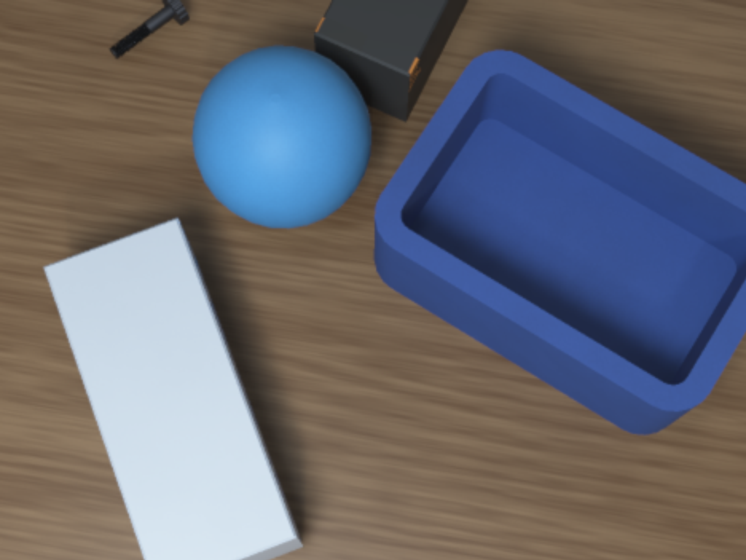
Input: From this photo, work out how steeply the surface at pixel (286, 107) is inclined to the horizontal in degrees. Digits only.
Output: 9
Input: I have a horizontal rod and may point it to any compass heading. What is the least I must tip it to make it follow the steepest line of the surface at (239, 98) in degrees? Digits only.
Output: 23
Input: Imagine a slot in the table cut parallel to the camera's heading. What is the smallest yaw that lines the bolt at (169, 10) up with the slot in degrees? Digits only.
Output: 49
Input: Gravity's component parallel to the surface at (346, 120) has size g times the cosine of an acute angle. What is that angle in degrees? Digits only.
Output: 42
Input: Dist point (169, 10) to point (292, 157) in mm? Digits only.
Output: 96
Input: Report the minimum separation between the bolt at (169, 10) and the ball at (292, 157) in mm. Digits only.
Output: 40
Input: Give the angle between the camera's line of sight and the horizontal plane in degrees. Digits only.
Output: 73
